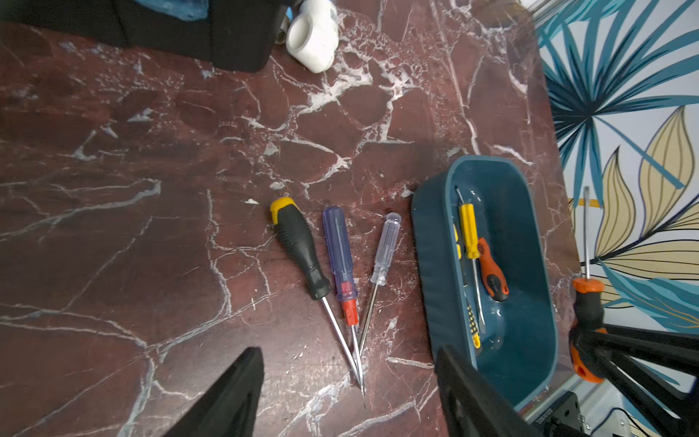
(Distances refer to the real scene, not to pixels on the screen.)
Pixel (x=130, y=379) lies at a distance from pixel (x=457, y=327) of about 0.256 m.
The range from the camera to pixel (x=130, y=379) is 0.158 m.
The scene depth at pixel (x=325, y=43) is 0.222 m.
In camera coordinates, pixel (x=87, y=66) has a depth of 0.168 m.
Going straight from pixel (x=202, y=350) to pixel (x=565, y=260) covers 0.613 m.
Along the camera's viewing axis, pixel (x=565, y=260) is 0.481 m out.
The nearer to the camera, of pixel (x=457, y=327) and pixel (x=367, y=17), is pixel (x=457, y=327).
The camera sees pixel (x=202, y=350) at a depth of 0.178 m.
